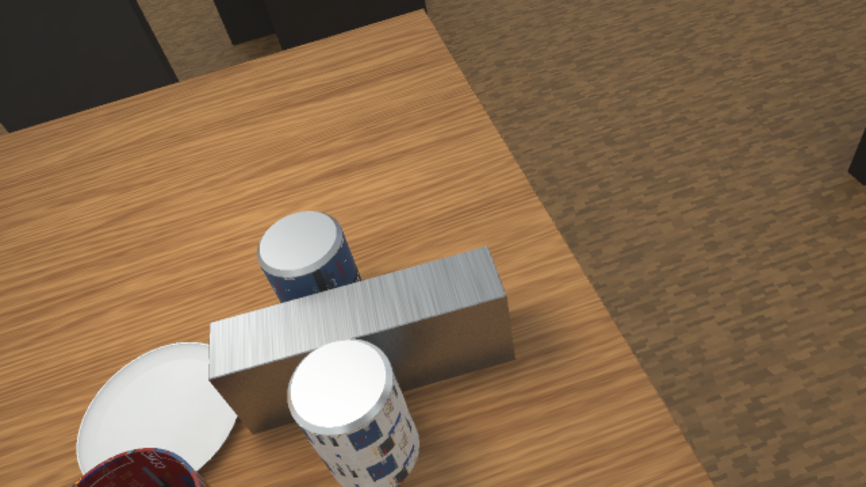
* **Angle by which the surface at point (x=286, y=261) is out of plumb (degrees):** 90
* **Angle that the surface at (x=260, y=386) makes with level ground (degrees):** 90
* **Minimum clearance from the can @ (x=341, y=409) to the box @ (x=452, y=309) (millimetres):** 8
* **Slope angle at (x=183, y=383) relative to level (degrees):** 0
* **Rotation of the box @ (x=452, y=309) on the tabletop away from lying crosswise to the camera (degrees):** 13
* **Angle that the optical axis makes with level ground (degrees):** 47
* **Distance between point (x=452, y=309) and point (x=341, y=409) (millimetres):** 114
